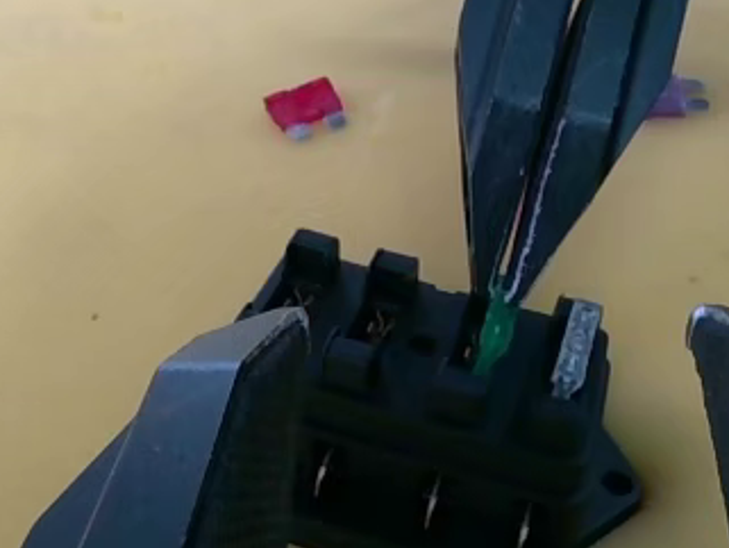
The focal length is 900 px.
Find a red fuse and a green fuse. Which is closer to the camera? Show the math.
Red fuse: at (309, 105), depth ≈ 23.9 cm
Green fuse: at (496, 335), depth ≈ 13.9 cm
Comparison: 13.9 < 23.9
Closer to the camera: green fuse
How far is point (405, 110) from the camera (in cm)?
24.0
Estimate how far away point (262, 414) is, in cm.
7.8
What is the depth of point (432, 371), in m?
0.138
